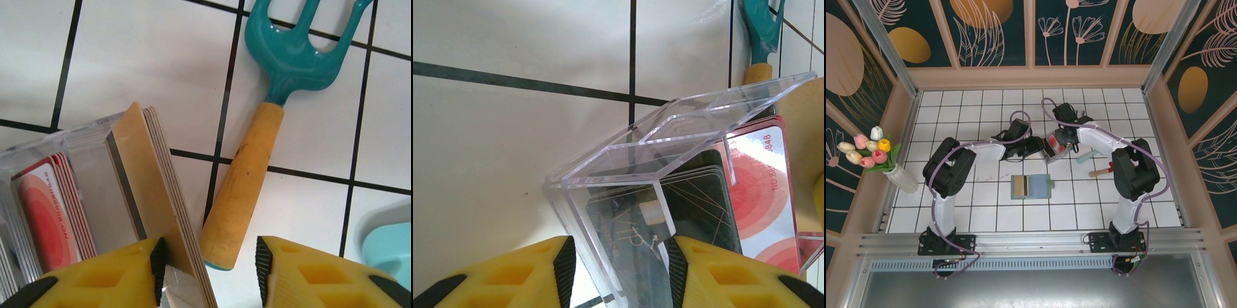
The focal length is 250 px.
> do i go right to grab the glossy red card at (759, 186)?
yes
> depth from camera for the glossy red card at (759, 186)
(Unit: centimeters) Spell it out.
eleven centimetres
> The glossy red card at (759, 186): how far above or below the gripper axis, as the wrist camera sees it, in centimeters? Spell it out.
one centimetre up
